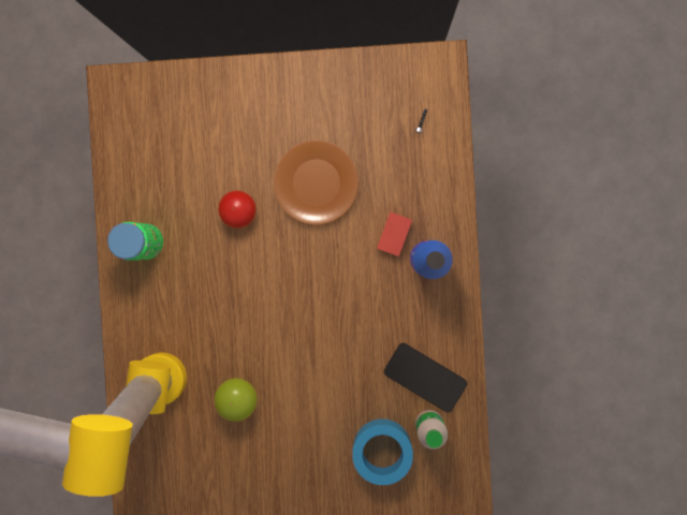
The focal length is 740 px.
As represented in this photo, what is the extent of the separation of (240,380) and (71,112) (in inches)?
52.58

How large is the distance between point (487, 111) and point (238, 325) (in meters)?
1.206

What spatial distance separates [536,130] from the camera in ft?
7.396

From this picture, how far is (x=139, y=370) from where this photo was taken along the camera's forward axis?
1.299 meters

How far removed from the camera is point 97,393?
2.323 meters

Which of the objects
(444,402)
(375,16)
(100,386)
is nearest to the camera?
(444,402)

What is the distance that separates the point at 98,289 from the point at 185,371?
3.348ft

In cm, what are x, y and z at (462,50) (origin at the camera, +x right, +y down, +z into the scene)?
(22.6, -39.3, 139.8)

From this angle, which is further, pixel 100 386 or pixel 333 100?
pixel 100 386

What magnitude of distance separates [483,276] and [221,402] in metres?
1.142

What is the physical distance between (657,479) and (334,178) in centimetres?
153.7

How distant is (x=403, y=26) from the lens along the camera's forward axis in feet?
5.610

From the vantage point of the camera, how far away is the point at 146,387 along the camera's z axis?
122.0 centimetres

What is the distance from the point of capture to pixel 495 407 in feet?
7.452

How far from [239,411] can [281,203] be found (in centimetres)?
39.7

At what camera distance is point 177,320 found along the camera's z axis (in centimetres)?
142.9

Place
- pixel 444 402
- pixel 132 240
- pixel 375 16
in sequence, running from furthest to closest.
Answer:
pixel 375 16
pixel 444 402
pixel 132 240

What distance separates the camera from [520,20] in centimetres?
225.2

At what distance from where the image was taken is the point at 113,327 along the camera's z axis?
56.47 inches

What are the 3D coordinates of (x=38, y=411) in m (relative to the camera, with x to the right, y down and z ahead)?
(-0.968, 0.488, 2.332)

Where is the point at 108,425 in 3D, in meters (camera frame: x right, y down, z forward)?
(-0.295, 0.211, 0.926)

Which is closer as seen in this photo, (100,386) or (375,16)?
(375,16)
